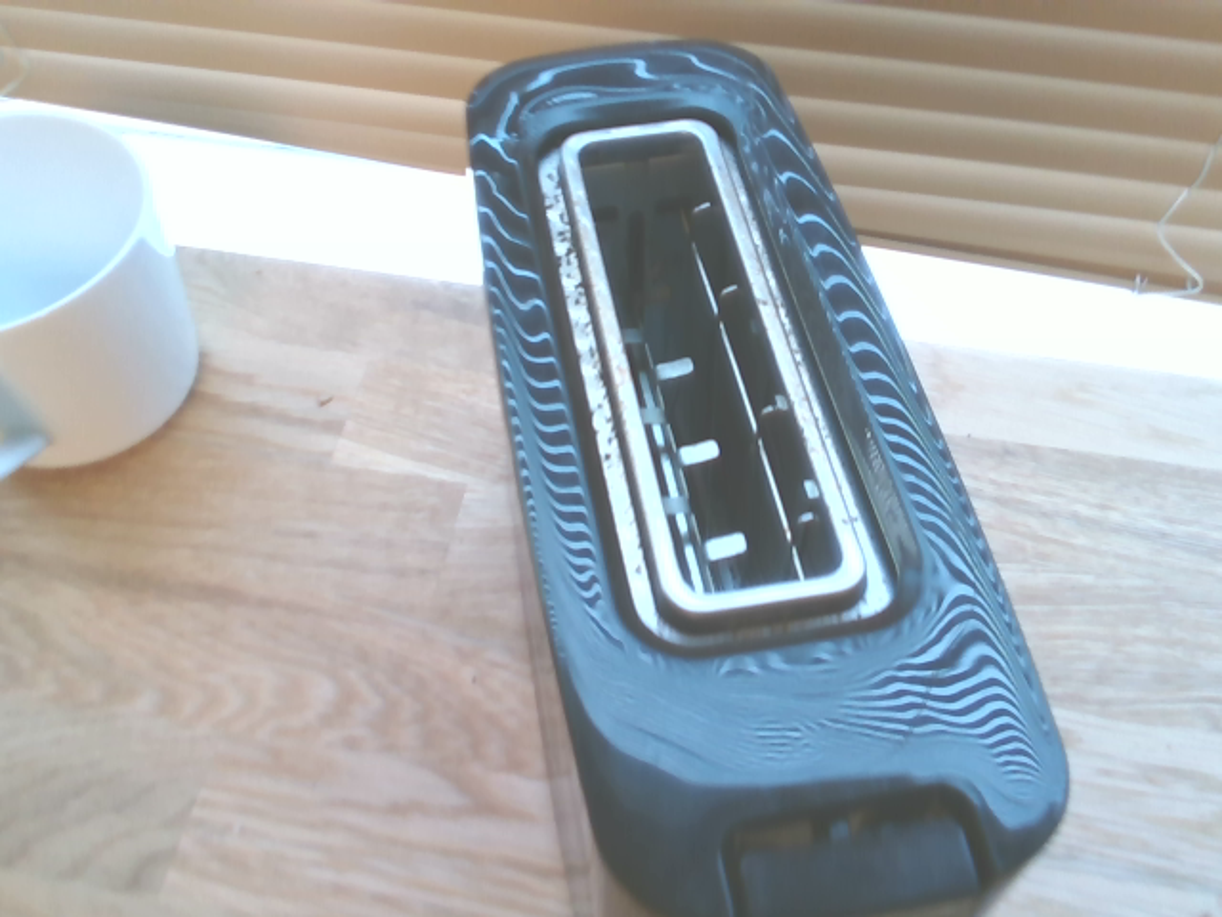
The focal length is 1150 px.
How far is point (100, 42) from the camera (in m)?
0.530
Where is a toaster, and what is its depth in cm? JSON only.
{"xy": [764, 631], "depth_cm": 21.0}
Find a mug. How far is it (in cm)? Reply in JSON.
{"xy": [77, 308], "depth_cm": 37.1}
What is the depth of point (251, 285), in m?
0.481
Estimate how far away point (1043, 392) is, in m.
0.451
